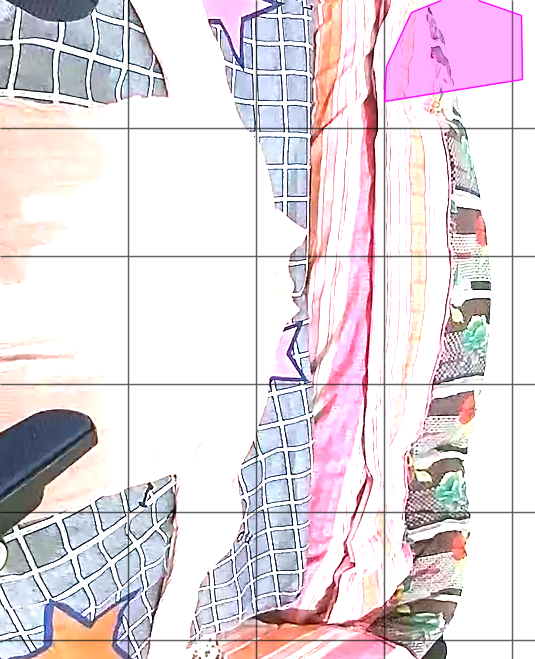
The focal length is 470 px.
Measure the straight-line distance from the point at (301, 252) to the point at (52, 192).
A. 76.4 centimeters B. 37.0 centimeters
B. 37.0 centimeters
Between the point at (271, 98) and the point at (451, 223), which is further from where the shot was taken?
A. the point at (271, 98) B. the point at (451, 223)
B. the point at (451, 223)
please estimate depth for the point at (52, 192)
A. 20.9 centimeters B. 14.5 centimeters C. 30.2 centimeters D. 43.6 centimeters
C. 30.2 centimeters
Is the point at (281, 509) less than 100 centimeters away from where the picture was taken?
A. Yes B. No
A. Yes
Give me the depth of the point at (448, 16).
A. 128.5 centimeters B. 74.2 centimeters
B. 74.2 centimeters
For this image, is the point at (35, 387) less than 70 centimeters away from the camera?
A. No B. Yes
B. Yes
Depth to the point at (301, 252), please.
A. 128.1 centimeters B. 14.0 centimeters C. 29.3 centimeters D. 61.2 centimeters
D. 61.2 centimeters
